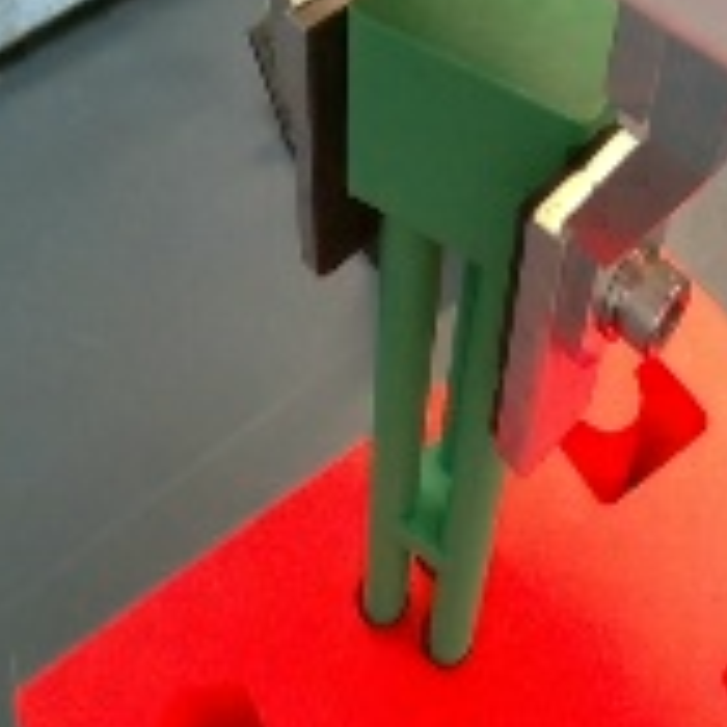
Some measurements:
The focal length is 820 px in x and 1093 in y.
Question: The spot at pixel x=49, y=122: more than 600 mm from the lens or not?
Answer: no

Question: The spot at pixel x=475, y=194 closer than 250 mm to the lens?
Answer: yes

Question: How far is the spot at pixel x=698, y=521 from where the picture was taken? Answer in a sentence.
Answer: It's 225 mm away.

Question: Need the farther of the spot at pixel x=122, y=194 and the spot at pixel x=283, y=630 from the camera. Answer in a sentence.
Answer: That's the spot at pixel x=122, y=194.

